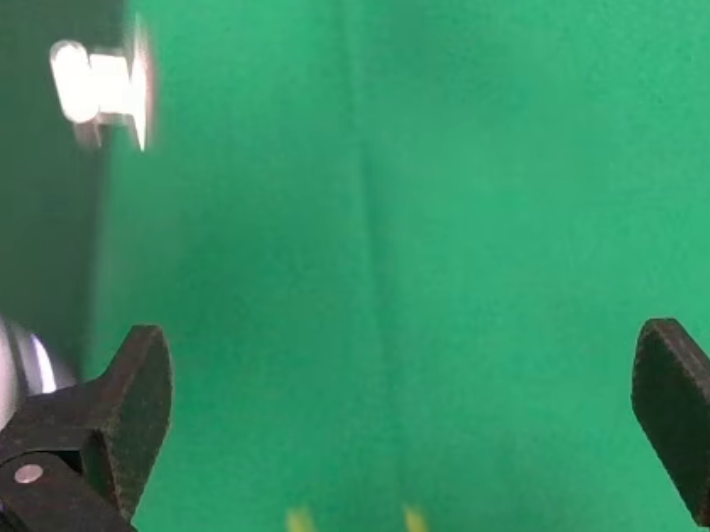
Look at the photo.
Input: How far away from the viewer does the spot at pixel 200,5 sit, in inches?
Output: About 22.3 inches.
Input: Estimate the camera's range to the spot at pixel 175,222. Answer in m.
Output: About 0.506 metres.
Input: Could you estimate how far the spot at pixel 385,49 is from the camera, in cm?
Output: About 54.7 centimetres.
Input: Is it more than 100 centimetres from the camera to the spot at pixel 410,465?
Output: No.
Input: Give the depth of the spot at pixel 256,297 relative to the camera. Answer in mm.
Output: About 482 millimetres.
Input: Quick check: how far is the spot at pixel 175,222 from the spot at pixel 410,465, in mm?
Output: About 226 millimetres.
